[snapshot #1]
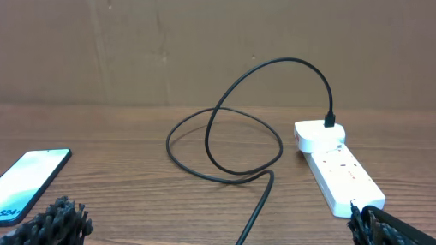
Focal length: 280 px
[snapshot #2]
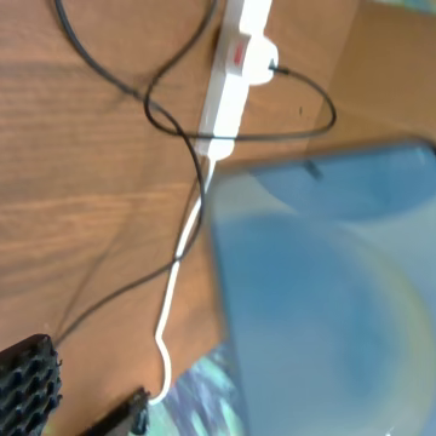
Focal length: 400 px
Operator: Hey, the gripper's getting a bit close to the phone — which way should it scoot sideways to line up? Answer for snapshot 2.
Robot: right
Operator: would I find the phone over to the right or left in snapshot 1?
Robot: left
